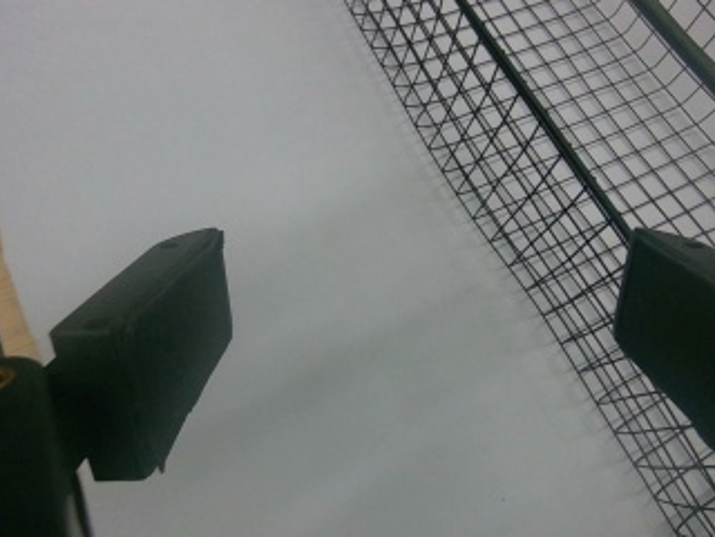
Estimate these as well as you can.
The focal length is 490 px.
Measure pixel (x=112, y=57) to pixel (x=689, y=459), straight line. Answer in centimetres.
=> Around 31.5 cm
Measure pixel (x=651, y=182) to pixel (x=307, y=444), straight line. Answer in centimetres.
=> Around 20.3 cm
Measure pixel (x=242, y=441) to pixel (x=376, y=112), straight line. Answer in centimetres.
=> Around 16.1 cm
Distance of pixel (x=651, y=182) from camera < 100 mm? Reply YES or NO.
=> NO
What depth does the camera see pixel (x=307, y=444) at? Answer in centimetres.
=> Around 18.3 cm
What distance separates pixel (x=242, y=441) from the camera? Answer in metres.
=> Around 0.183 m
